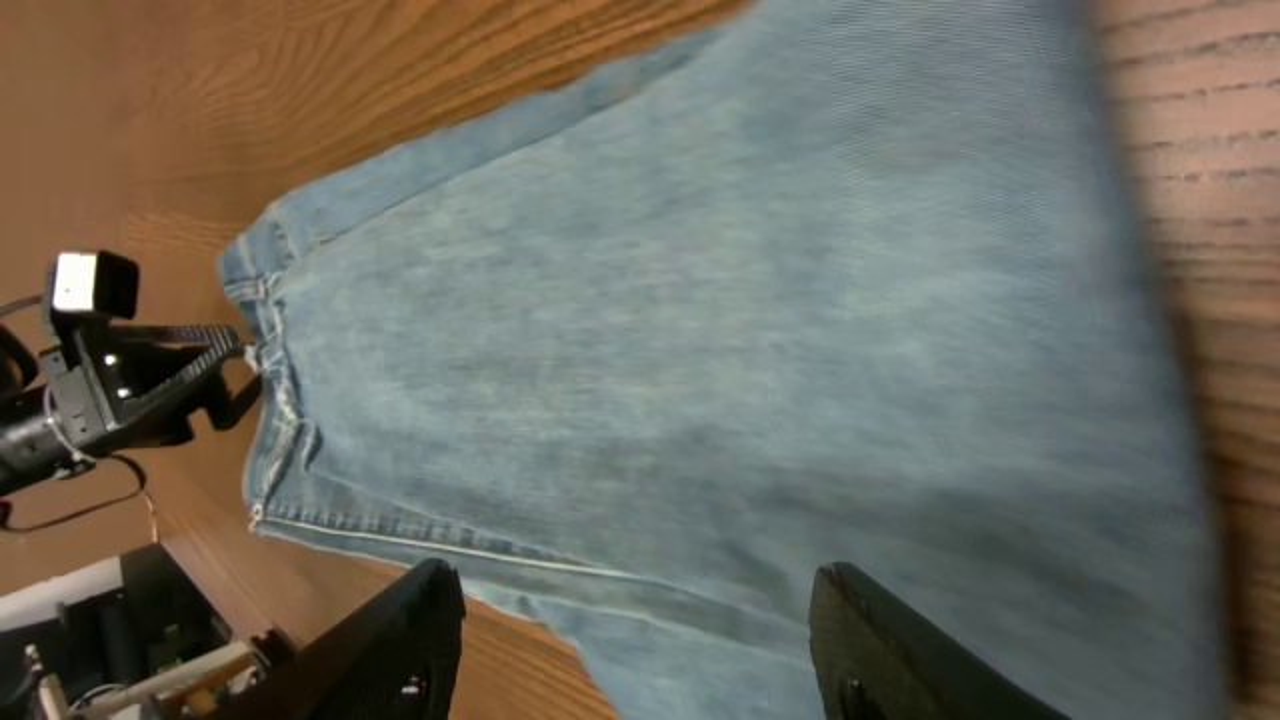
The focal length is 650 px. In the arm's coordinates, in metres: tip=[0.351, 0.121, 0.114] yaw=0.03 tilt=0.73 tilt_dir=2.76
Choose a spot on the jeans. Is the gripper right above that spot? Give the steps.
Jeans: at (713, 331)
Going straight down, the gripper lands at: (905, 423)
Gap right in the image: about -0.068 m
Gap up in the image: about 0.021 m
Image right, in the arm's axes = (cos(yaw), sin(yaw)) = (cos(0.03), sin(0.03)) = (1.000, 0.030)
Image up, in the arm's axes = (-sin(yaw), cos(yaw)) = (-0.030, 1.000)
Move = gap right * image right + gap up * image up = -0.068 * (1.000, 0.030) + 0.021 * (-0.030, 1.000) = (-0.069, 0.019) m
New position = tip + move = (0.351, 0.121) + (-0.069, 0.019) = (0.282, 0.140) m
Distance to move = sqrt((-0.069)^2 + 0.019^2) = 0.072 m
Lined up (within 0.02 m)? 0.072 >= 0.02, so no
